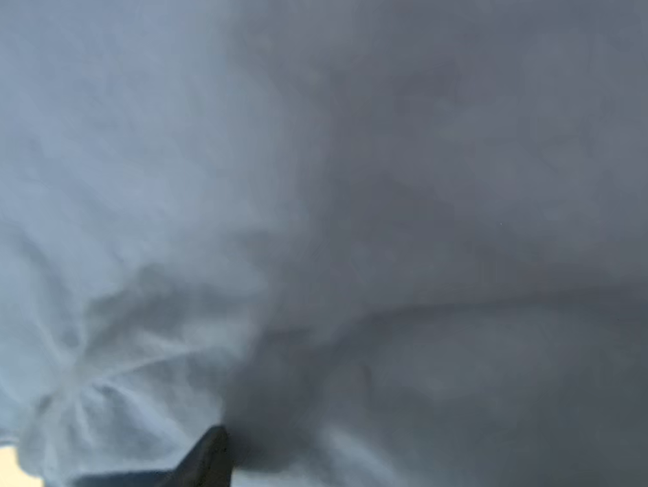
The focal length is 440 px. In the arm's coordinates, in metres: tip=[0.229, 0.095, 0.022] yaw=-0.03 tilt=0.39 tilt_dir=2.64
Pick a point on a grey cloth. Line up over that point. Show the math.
Grey cloth: at (223, 78)
Spot straight below the gripper: (374, 427)
Error right in the image: about -0.030 m
Error up in the image: about 0.074 m
Image right, in the arm's axes = (cos(yaw), sin(yaw)) = (cos(-0.03), sin(-0.03)) = (1.000, -0.030)
Image up, in the arm's axes = (-sin(yaw), cos(yaw)) = (0.030, 1.000)
Move = error right * image right + error up * image up = -0.030 * (1.000, -0.030) + 0.074 * (0.030, 1.000) = (-0.028, 0.075) m
New position = tip + move = (0.229, 0.095) + (-0.028, 0.075) = (0.201, 0.170) m
Length of the move = sqrt((-0.028)^2 + 0.075^2) = 0.080 m
Lined up before the move (within 0.02 m)? 0.080 >= 0.02, so no
